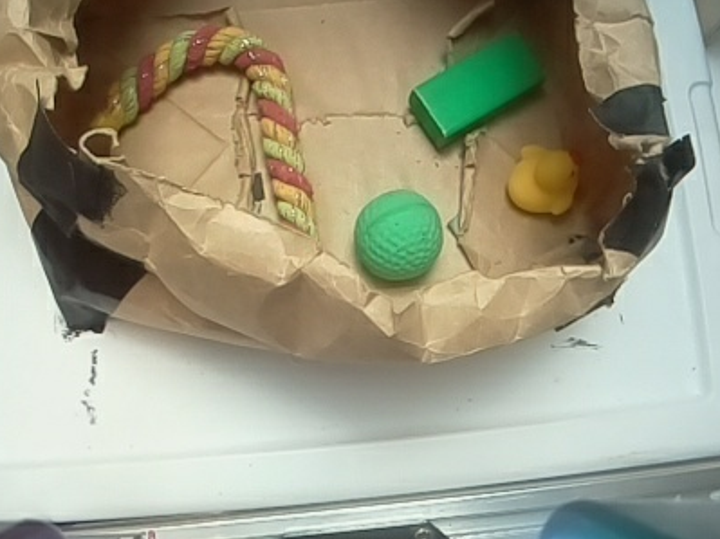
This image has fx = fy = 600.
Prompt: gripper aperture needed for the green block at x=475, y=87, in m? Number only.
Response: 0.032

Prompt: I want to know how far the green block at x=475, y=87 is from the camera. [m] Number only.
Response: 0.285

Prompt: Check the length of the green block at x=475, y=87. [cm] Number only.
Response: 6.7

